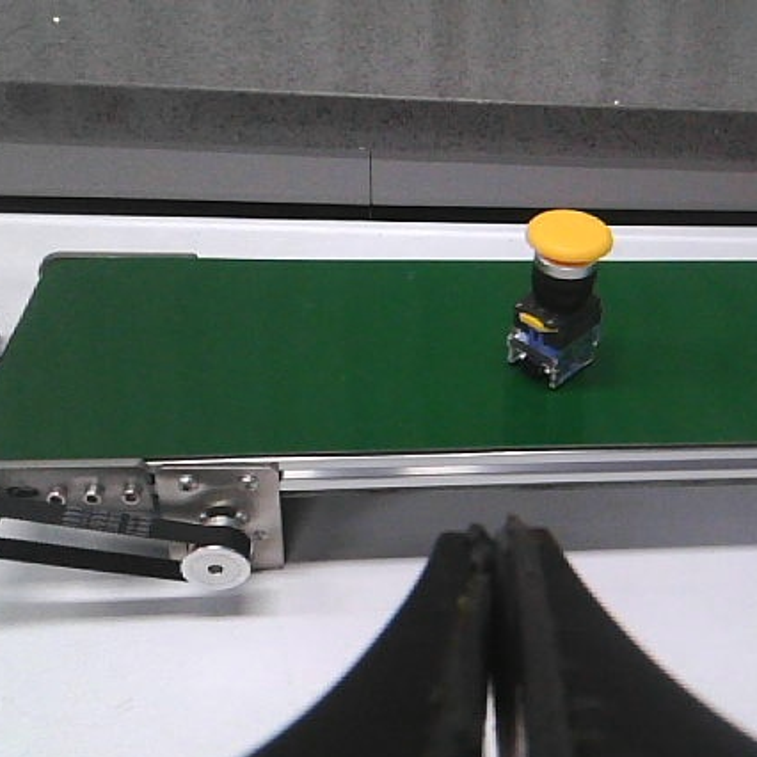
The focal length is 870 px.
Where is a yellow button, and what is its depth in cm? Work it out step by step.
Position in the image: (576, 239)
Opposite edges: (526, 237), (612, 237)
Apparent size = 612 - 526 = 86 px
Physical size ≈ 3.7 cm
Depth = focal length × physical size / apparent size = 870 × 3.7 / 86 = 37.4 cm
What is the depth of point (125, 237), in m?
0.601
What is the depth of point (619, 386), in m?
0.416
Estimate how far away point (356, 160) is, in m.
0.617
